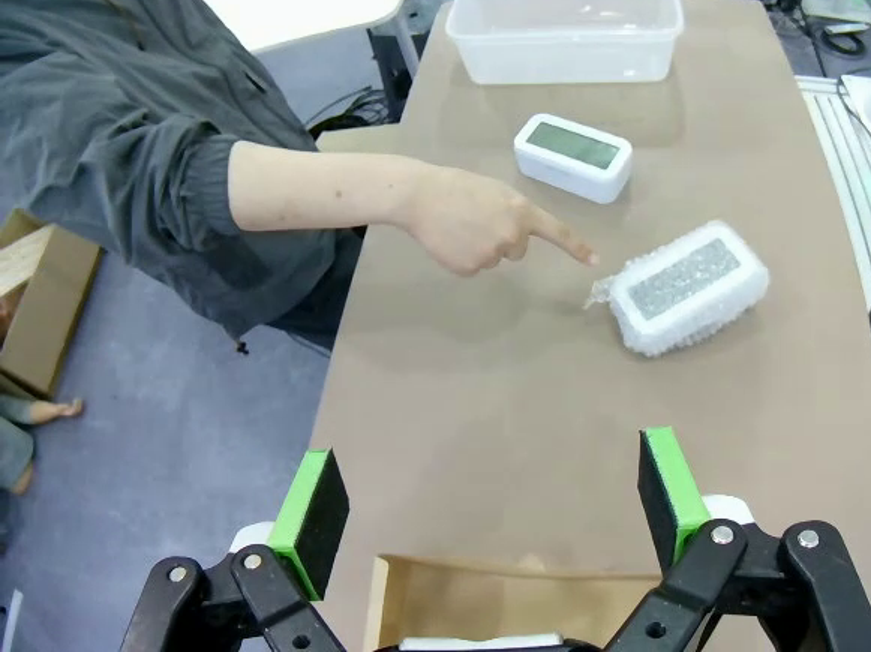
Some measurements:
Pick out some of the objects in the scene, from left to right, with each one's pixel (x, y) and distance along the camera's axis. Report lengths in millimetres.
open cardboard box: [48, 309], 1766 mm
open cardboard box: [410, 597], 449 mm
white digital clock: [582, 161], 609 mm
bubble wrapped digital clock: [678, 294], 490 mm
black power cable: [856, 50], 1920 mm

